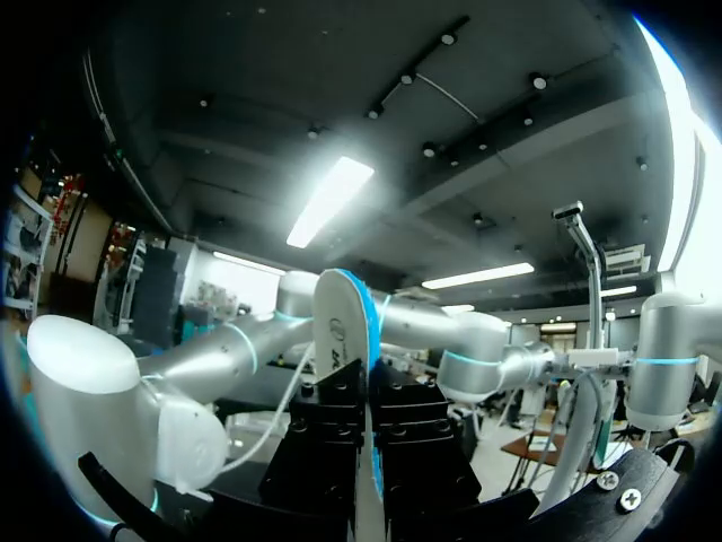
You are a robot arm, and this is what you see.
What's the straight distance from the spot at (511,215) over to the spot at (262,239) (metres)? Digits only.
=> 4.90
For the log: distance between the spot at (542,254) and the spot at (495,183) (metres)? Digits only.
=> 2.09
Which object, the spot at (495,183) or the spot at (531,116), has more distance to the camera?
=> spot at (495,183)
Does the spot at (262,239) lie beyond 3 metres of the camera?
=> yes
